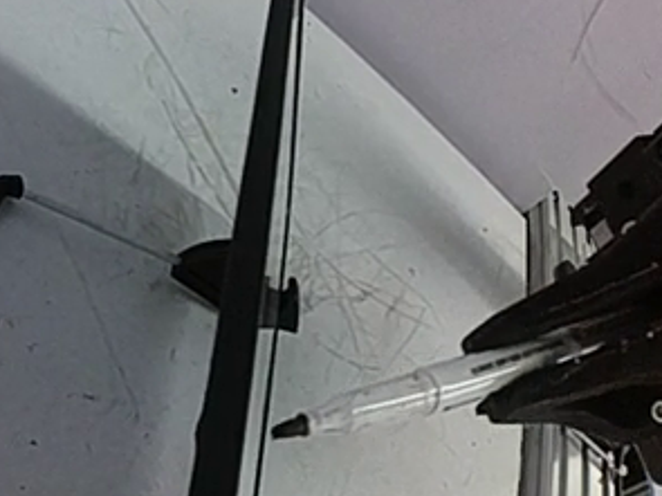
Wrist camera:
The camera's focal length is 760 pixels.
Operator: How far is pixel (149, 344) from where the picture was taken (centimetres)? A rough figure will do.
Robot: About 35 cm
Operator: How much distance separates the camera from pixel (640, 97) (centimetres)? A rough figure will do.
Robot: About 69 cm
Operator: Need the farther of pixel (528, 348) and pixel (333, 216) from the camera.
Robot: Pixel (333, 216)
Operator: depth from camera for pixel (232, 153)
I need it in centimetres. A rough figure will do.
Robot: About 48 cm
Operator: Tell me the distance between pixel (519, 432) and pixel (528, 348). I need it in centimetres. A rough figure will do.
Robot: About 39 cm
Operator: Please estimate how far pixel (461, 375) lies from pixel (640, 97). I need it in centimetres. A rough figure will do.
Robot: About 62 cm
